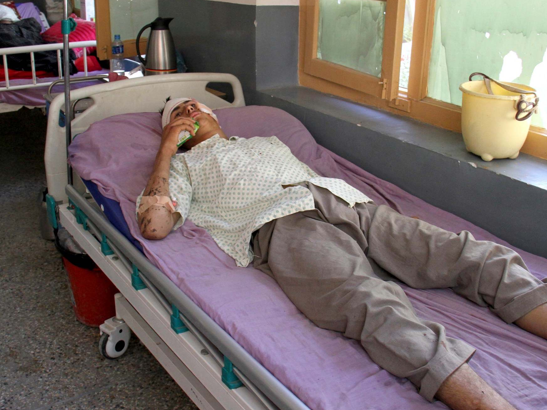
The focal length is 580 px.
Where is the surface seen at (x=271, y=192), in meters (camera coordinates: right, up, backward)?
(-0.01, 0.05, -2.00)

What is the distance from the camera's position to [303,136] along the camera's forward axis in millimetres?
2618

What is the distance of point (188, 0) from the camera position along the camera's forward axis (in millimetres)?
3339

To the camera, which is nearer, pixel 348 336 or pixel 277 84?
pixel 348 336

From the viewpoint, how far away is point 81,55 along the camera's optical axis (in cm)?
407

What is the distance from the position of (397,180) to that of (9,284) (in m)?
1.80

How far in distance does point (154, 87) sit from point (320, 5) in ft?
3.12

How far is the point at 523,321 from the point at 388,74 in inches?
55.0

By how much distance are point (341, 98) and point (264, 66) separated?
0.44 meters

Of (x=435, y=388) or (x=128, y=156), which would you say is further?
(x=128, y=156)

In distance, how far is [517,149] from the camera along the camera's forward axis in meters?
2.08

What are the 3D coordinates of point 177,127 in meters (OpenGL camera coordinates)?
(-0.38, 0.31, -2.31)

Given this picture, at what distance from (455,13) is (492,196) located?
78cm

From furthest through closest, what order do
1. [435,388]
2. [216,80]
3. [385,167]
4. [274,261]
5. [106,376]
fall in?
[216,80] > [385,167] > [106,376] > [274,261] > [435,388]

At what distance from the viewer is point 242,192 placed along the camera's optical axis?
202 centimetres

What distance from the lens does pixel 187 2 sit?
3.35m

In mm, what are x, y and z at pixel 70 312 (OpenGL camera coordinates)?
(-858, -455, -2431)

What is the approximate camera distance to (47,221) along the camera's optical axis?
2.98 meters

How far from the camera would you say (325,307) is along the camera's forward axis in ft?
5.02

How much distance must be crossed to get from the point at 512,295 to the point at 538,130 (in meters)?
0.82

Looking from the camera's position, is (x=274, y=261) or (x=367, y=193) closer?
(x=274, y=261)

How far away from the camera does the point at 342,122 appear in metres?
2.60

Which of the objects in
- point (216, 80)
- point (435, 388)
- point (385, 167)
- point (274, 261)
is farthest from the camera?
point (216, 80)
